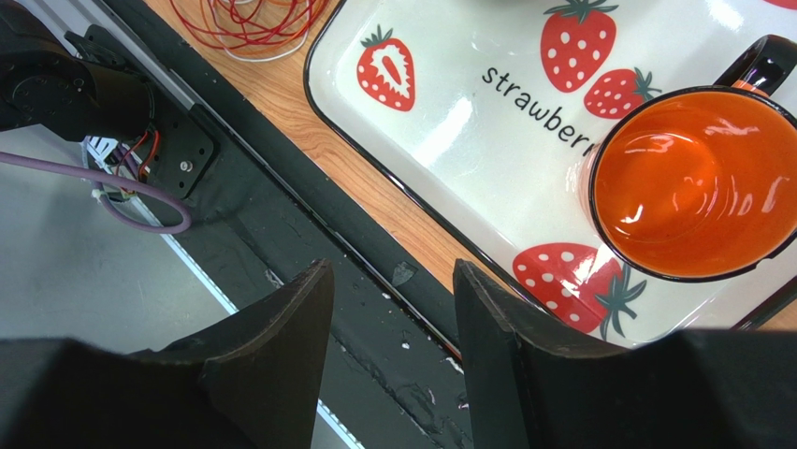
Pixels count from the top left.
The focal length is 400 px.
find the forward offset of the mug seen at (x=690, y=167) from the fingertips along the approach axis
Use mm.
102 millimetres
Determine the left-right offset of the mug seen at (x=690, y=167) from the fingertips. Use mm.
185 millimetres right
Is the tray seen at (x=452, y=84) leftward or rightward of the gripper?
right
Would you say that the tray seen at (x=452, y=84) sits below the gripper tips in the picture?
no
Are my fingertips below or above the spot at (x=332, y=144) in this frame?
below
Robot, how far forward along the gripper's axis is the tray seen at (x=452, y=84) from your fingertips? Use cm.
18.8 centimetres
